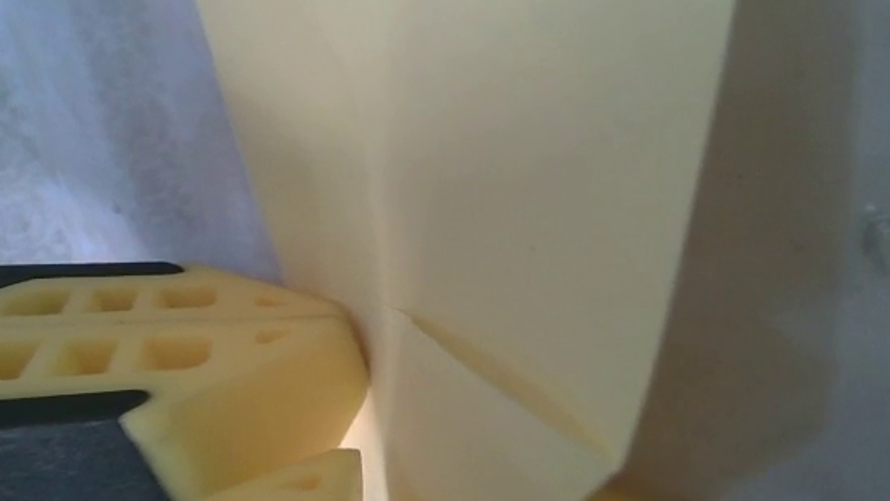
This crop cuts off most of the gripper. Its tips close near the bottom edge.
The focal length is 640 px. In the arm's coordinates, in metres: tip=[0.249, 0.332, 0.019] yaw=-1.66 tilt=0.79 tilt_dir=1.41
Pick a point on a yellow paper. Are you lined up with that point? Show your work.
Yellow paper: pixel (469, 37)
Going straight down, the gripper lands at: (412, 478)
Offset right in the image ≈ 0.004 m
Offset up in the image ≈ 0.062 m
Image right, in the arm's axes = (cos(yaw), sin(yaw)) = (cos(-1.66), sin(-1.66)) = (-0.089, -0.996)
Image up, in the arm's axes = (-sin(yaw), cos(yaw)) = (0.996, -0.089)
Move = offset right · image right + offset up · image up = 0.004 · (-0.089, -0.996) + 0.062 · (0.996, -0.089) = (0.061, -0.010) m
Goal = tip + move = (0.249, 0.332) + (0.061, -0.010) = (0.310, 0.322) m
Length of the move = √(0.061² + (-0.010)²) = 0.062 m
Lined up (within 0.02 m)? 0.062 ≥ 0.02, so no
